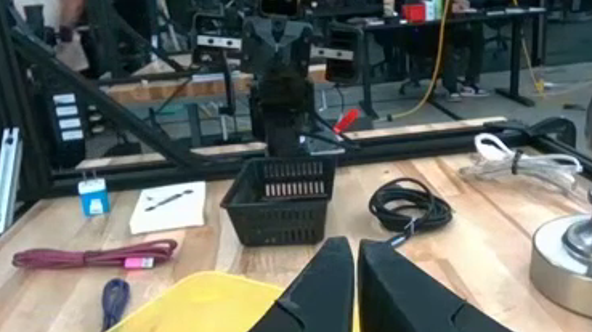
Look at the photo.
What's the depth to point [116, 193] in m? -> Its depth is about 0.759m.
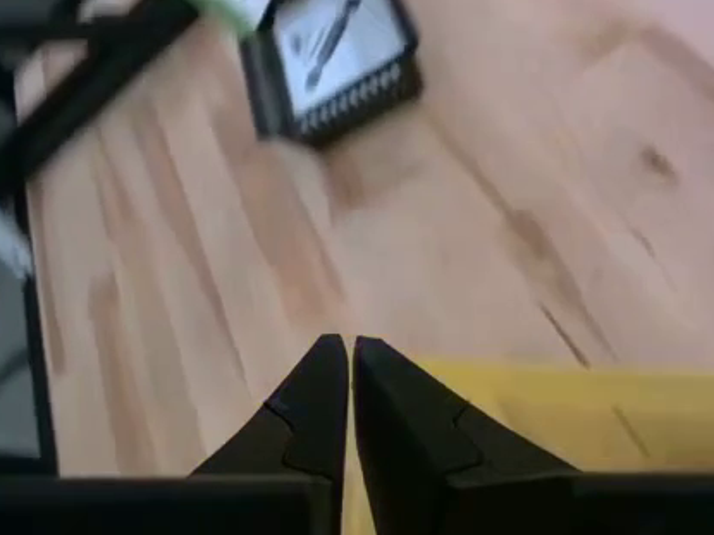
What's the depth to point [159, 274] in m? -> Its depth is about 0.430m.
